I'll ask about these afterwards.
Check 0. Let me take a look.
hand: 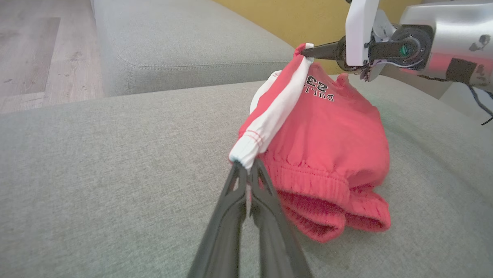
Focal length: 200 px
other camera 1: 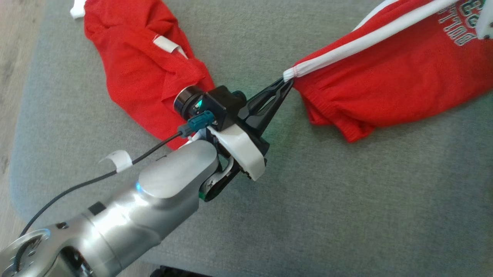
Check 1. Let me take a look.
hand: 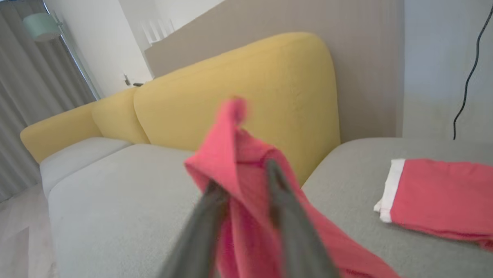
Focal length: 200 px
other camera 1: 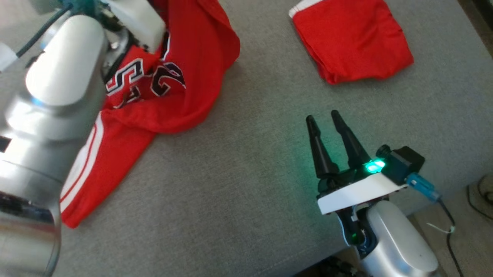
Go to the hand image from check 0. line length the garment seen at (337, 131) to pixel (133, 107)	0.227 meters
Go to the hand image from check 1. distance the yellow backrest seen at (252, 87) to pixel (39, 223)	1.865 meters
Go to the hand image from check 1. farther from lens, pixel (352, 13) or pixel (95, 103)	pixel (95, 103)
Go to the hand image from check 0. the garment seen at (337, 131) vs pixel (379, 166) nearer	pixel (379, 166)
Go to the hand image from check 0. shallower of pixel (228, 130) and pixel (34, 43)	pixel (228, 130)
